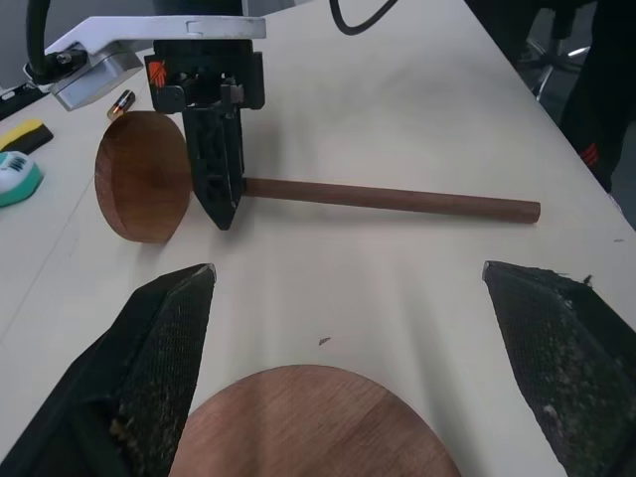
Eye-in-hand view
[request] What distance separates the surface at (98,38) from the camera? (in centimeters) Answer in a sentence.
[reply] The surface at (98,38) has a depth from the camera of 17.3 cm.
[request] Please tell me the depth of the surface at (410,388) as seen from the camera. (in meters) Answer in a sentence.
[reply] Relative to the camera, the surface at (410,388) sits at a depth of 0.173 m.
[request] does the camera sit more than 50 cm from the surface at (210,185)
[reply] no
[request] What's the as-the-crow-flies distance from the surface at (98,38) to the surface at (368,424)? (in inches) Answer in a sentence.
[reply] Taking depth into account, the surface at (98,38) and the surface at (368,424) are 8.1 in apart.
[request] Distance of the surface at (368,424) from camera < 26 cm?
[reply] yes
